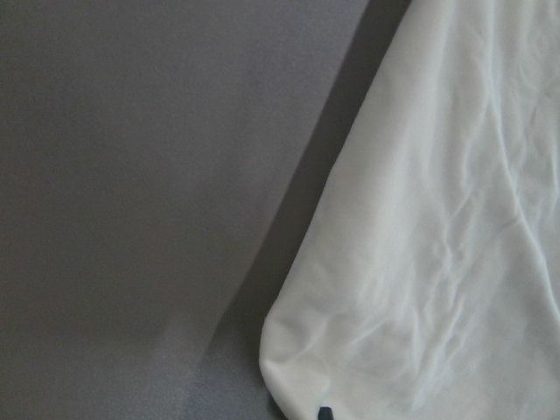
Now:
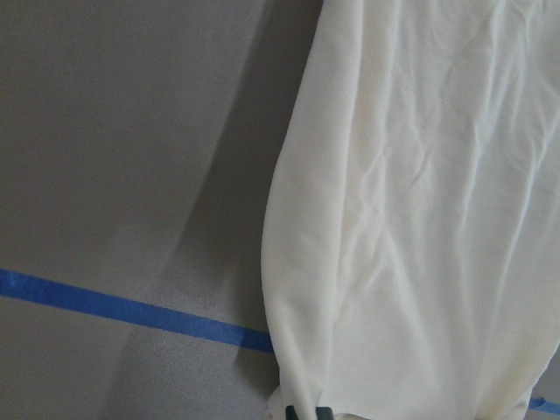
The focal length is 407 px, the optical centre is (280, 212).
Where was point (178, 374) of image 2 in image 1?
out of view
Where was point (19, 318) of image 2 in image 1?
out of view
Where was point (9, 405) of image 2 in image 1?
out of view
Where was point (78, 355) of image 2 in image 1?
out of view
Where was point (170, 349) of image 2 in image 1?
out of view
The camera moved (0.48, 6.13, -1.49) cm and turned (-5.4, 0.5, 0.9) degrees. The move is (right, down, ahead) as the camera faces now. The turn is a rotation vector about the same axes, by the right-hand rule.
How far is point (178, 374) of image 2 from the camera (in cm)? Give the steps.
Same point in image 1: out of view, so can't triangulate
Estimated depth ≈ 18.7 cm
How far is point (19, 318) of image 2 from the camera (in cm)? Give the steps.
Same point in image 1: out of view, so can't triangulate
Estimated depth ≈ 15.3 cm
